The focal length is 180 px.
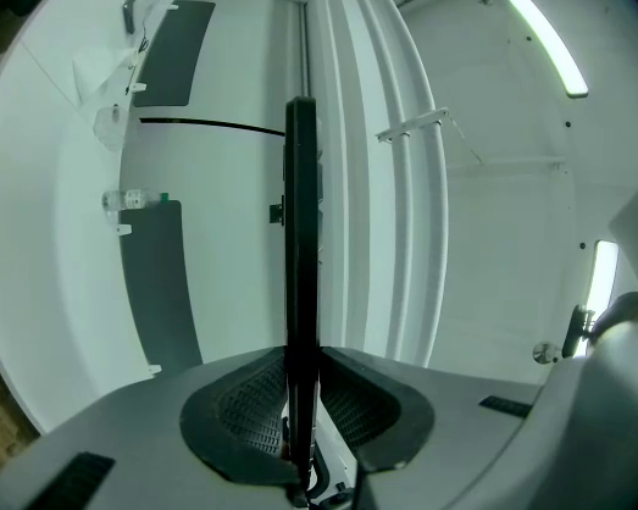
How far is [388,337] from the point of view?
120.9 cm

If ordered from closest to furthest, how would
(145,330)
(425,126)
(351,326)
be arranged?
(145,330), (425,126), (351,326)

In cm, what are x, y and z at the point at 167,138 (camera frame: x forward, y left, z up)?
(76.1, 85.2, 68.4)

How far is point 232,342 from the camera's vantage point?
110.0 centimetres

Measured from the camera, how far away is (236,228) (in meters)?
1.069

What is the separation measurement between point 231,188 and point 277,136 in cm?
52.3

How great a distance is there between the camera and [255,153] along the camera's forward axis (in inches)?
42.87

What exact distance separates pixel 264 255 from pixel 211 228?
1.239 feet

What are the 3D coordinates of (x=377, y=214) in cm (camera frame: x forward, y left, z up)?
(121.2, -39.6, 27.6)

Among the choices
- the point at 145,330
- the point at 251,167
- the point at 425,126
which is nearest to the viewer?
the point at 145,330

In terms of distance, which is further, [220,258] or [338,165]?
[338,165]

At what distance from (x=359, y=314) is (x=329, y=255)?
48.2cm

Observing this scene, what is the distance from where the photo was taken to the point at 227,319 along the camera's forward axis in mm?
1074

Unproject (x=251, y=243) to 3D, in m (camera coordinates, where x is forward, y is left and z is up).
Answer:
(1.140, 0.432, 0.077)

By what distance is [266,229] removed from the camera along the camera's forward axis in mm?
1190

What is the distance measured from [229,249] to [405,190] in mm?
1127

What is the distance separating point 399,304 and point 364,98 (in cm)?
144.9

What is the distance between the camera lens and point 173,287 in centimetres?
63.8

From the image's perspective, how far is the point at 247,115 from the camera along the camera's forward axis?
40.02 inches

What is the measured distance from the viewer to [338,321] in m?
1.334

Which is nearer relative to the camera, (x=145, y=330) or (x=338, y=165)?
(x=145, y=330)

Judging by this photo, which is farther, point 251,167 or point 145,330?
point 251,167

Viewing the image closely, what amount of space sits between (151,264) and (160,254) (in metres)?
0.056
